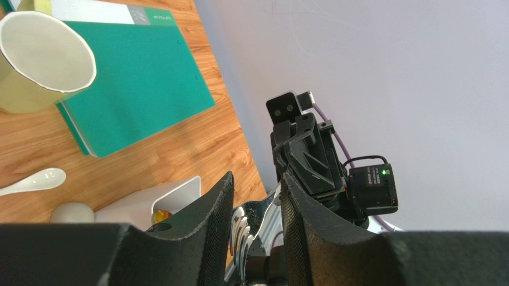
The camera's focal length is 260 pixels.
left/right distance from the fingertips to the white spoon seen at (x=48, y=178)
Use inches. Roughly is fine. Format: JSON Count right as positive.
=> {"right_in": -10}
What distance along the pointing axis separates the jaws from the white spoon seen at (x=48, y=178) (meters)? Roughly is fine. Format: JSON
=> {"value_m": 0.09}
